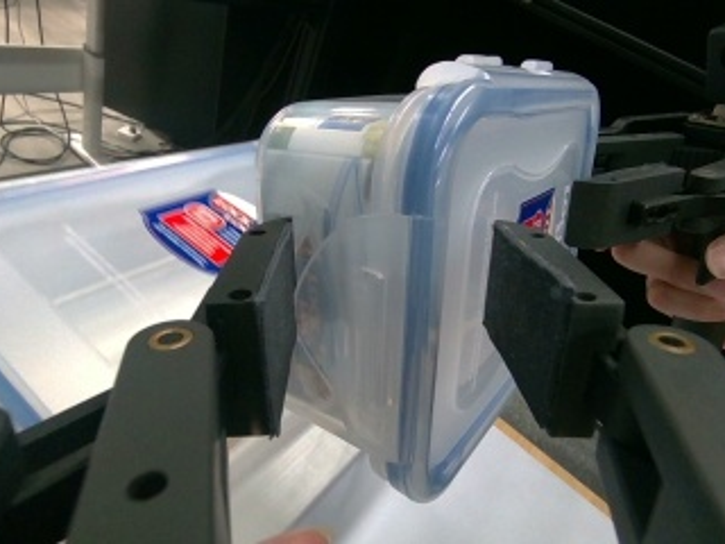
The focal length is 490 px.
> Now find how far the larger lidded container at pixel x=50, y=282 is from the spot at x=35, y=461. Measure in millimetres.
Approx. 114 millimetres
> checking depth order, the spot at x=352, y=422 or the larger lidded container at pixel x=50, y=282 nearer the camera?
The spot at x=352, y=422
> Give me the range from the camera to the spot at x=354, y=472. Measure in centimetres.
Approx. 45.2 centimetres
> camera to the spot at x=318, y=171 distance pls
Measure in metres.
Approx. 0.114 metres
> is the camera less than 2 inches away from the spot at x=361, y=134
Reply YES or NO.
NO
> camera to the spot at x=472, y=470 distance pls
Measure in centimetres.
Approx. 50.2 centimetres
